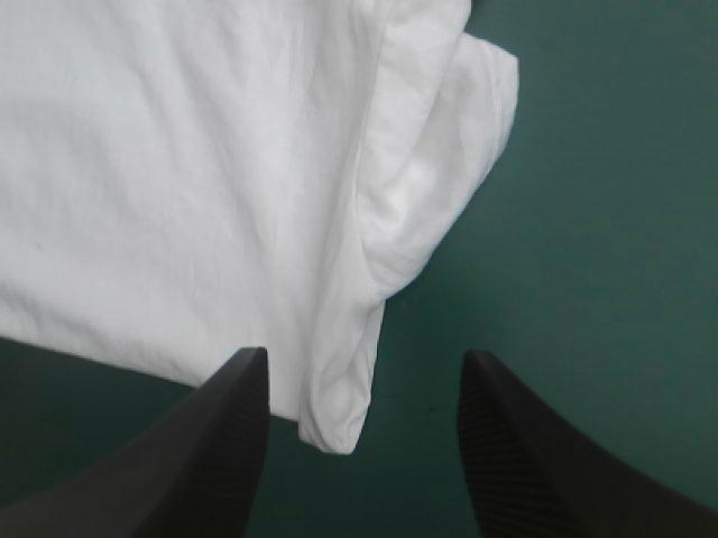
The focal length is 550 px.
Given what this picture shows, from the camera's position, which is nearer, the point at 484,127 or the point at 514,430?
the point at 514,430

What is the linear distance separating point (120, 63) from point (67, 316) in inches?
5.28

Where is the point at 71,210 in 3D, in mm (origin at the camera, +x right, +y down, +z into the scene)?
(-150, -17, 292)

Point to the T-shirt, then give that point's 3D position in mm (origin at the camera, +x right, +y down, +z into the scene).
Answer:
[349,382], at (-4, 65, 260)

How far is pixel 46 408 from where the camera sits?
0.960ft

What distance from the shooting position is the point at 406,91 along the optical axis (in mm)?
265

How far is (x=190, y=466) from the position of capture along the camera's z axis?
7.4 cm

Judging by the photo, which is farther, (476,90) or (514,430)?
(476,90)

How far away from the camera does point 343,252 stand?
0.250 meters

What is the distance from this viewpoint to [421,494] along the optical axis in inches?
10.78

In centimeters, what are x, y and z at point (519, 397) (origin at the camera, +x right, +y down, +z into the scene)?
(2.8, 2.7, 9.7)

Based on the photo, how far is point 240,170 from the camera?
0.281m

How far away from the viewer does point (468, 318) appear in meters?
0.273

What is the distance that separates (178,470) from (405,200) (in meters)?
0.201

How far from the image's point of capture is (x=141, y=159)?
288 millimetres

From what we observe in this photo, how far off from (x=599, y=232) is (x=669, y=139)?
0.177 feet

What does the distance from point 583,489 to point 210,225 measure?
0.240 metres
